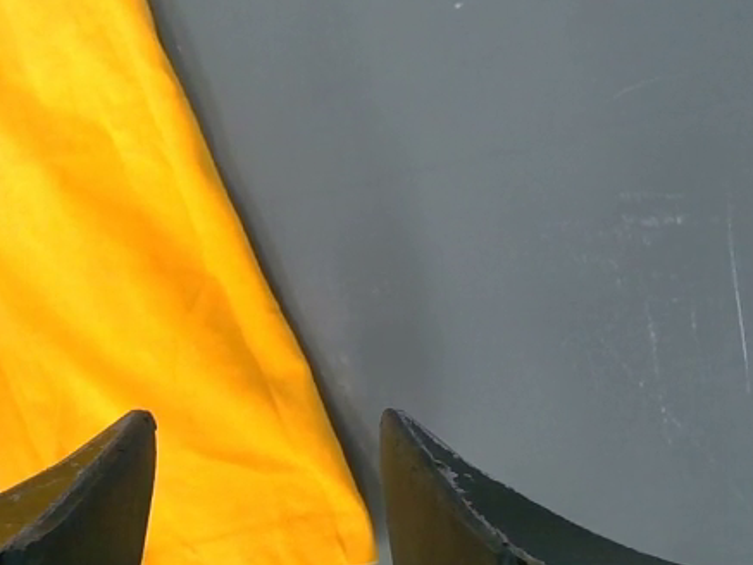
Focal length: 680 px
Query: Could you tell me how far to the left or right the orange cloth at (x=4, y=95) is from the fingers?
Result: left 0.118 m
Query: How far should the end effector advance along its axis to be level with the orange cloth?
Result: 0.190 m
